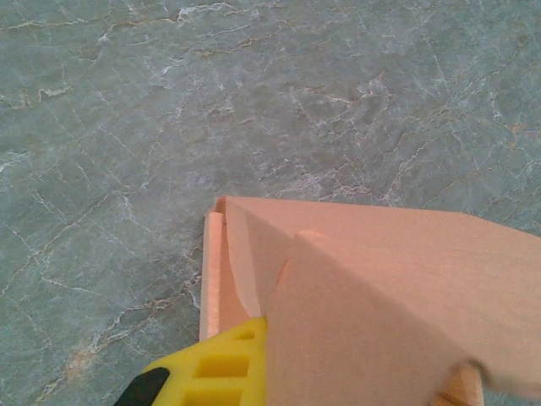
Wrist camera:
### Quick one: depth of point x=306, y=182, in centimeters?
21.7cm

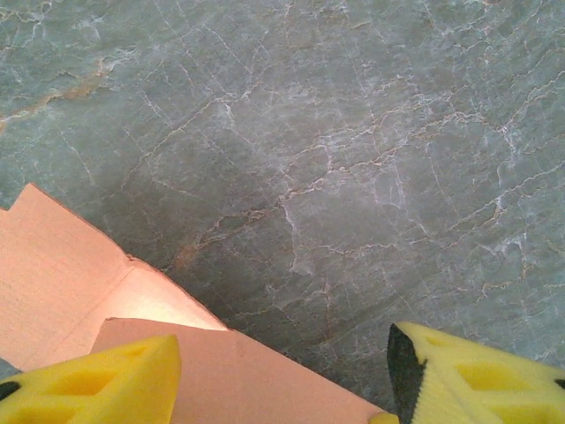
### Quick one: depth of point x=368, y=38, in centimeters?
19.2cm

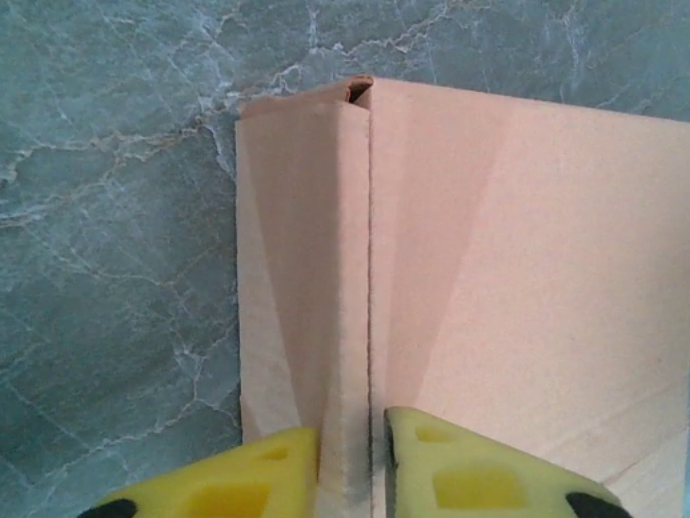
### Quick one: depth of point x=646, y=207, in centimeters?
15.4cm

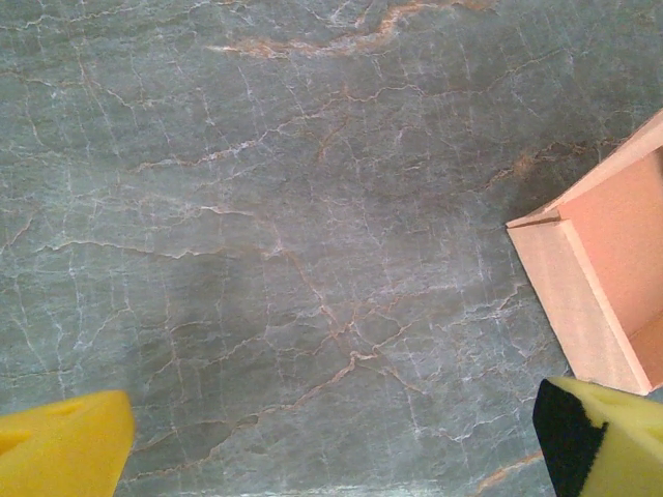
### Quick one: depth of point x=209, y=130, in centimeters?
19.4cm

